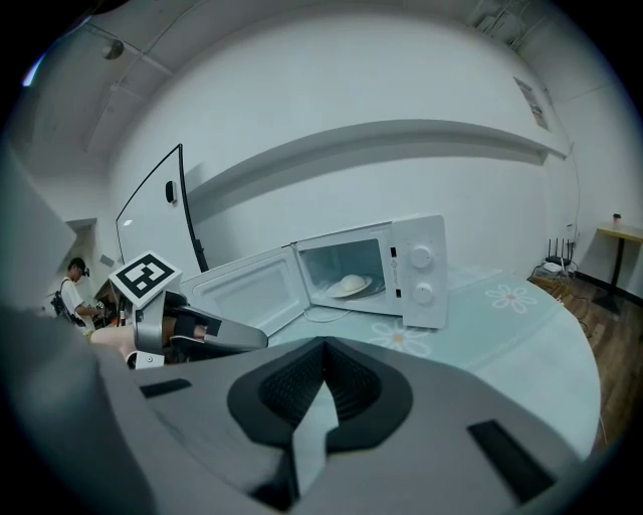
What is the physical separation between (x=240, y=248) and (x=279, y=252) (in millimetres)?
585

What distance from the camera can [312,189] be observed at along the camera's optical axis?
79.3 centimetres

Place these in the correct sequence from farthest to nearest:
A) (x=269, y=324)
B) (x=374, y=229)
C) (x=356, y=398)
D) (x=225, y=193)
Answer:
(x=225, y=193) → (x=269, y=324) → (x=374, y=229) → (x=356, y=398)

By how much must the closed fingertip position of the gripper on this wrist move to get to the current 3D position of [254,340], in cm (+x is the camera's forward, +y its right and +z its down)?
(4.5, -7.1, 4.0)

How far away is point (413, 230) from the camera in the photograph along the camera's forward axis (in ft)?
0.841

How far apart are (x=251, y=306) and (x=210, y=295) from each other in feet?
0.403

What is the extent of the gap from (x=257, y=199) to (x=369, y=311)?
32.98 inches

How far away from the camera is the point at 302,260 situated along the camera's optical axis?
1.744 ft

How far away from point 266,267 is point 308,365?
40.3cm

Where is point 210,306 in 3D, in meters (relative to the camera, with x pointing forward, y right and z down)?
(0.322, -0.284, 0.119)

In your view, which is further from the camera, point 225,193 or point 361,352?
point 225,193

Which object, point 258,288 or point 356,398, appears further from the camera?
point 258,288

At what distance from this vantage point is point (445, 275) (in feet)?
0.787

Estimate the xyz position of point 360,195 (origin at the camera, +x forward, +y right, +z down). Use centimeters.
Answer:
(77.5, 20.0, -34.3)

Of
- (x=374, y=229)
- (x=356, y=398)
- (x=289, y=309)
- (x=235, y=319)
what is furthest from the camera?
(x=289, y=309)

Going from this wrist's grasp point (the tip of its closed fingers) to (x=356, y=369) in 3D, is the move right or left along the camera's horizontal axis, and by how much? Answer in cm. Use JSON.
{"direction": "right", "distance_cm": 2.4}

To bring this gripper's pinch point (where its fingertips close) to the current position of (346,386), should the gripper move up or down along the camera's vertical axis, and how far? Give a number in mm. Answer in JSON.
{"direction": "down", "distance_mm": 23}

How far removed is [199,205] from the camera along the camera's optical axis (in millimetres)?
869

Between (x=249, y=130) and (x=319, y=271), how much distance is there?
0.819 meters

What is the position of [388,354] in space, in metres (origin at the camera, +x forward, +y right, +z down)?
(0.073, 0.036, 0.053)

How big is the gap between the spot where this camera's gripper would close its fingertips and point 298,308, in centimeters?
43.8

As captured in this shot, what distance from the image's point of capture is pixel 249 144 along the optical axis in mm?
629

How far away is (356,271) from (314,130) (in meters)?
0.702

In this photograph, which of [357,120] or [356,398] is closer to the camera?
[356,398]

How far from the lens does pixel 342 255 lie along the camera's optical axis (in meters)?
0.698

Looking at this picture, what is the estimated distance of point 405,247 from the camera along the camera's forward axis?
0.274 meters

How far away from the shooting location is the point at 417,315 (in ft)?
0.984
